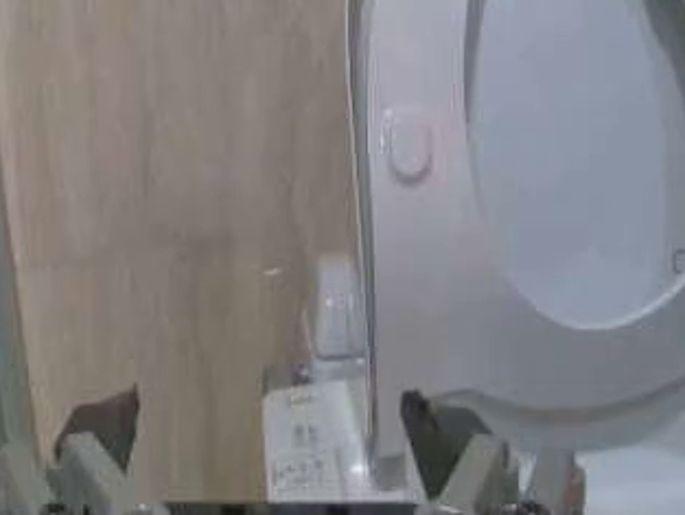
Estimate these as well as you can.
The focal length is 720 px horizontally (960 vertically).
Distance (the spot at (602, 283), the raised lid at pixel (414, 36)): 22.2 centimeters
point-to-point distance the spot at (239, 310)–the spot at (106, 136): 23.8 centimeters
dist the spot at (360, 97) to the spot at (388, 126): 3.6 centimeters
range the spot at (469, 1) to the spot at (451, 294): 18.7 centimeters
